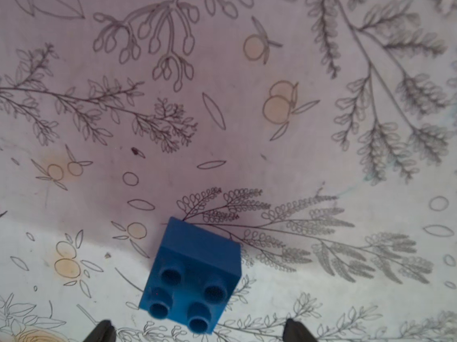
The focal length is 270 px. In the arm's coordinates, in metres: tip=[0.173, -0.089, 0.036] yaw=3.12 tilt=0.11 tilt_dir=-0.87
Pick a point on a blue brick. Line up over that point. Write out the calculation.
Blue brick: pixel (195, 271)
Going straight down, the gripper lands at: (203, 322)
Gap right in the picture ~ -0.003 m
Gap up in the picture ~ 0.019 m
Picture right, in the arm's axes = (cos(yaw), sin(yaw)) = (cos(3.12), sin(3.12)) = (-1.000, 0.022)
Picture up, in the arm's axes = (-sin(yaw), cos(yaw)) = (-0.022, -1.000)
Move = gap right * picture right + gap up * picture up = -0.003 * (-1.000, 0.022) + 0.019 * (-0.022, -1.000) = (0.003, -0.019) m
Target = tip + move = (0.173, -0.089) + (0.003, -0.019) = (0.176, -0.108) m
Length of the move = sqrt(0.003**2 + (-0.019)**2) = 0.019 m
Already lined up (within 0.02 m)? 0.019 < 0.02, so yes
